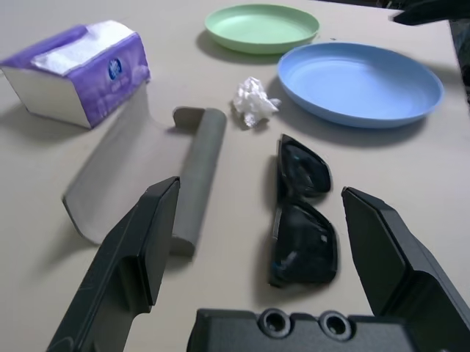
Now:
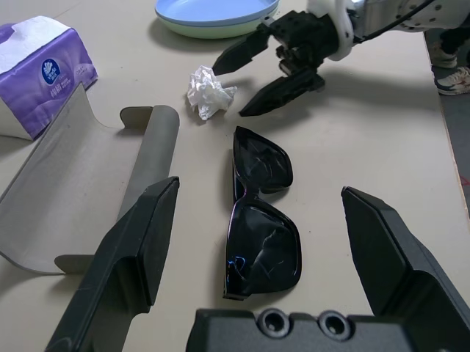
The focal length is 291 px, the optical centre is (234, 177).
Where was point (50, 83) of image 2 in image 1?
[112, 79]
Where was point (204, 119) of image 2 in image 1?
[249, 126]
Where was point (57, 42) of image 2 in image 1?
[124, 44]
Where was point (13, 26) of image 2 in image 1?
[87, 27]
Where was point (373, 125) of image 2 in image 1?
[407, 146]
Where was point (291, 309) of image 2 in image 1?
[328, 303]
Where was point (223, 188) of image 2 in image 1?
[265, 188]
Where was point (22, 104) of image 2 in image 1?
[89, 95]
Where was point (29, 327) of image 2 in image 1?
hidden
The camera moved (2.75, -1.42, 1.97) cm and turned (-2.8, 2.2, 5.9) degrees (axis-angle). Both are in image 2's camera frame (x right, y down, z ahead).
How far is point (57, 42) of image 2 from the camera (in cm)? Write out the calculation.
Match in image 1: (124, 44)
Lens distortion: small
Corrected for the turn = (124, 44) rotated by (2.8, -2.2, -5.9) degrees = (94, 37)
Parallax in x = 94 - 57 = 37 px
Pixels from centre = 94 - 234 = -140 px
Depth = (focal length * move right - pixels from centre * move ahead) / parallax = (291 * 2.75 - (-140) * 1.97) / 37 = (800.25 - (-275.8)) / 37 = 1076.05 / 37 = 29.1 cm
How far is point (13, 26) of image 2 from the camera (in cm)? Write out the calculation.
Match in image 1: (87, 27)
Lens distortion: small
Corrected for the turn = (87, 27) rotated by (2.8, -2.2, -5.9) degrees = (52, 22)
Parallax in x = 52 - 13 = 39 px
Pixels from centre = 52 - 234 = -182 px
Depth = (focal length * move right - pixels from centre * move ahead) / parallax = (291 * 2.75 - (-182) * 1.97) / 39 = (800.25 - (-358.54)) / 39 = 1158.79 / 39 = 29.7 cm
